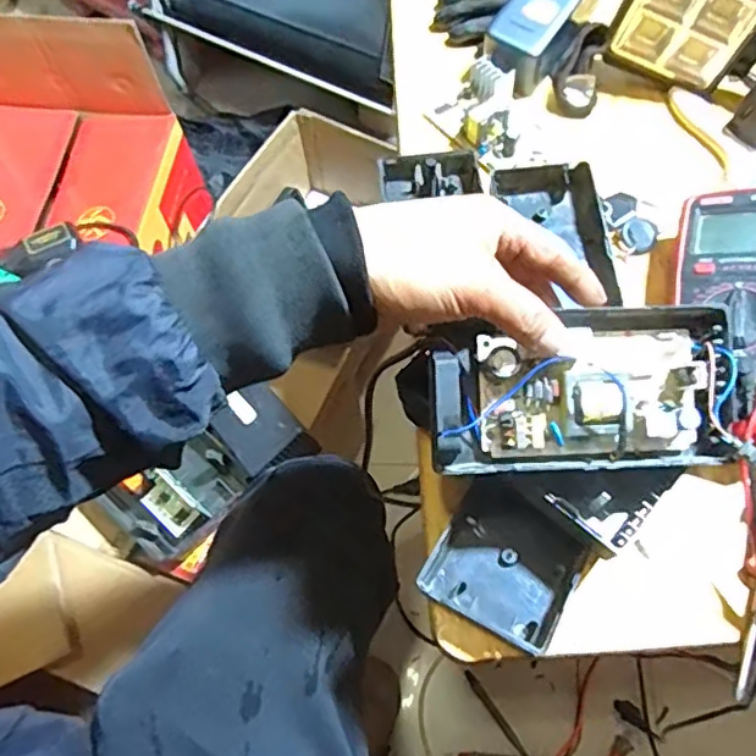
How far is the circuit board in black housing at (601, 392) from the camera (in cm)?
37.9
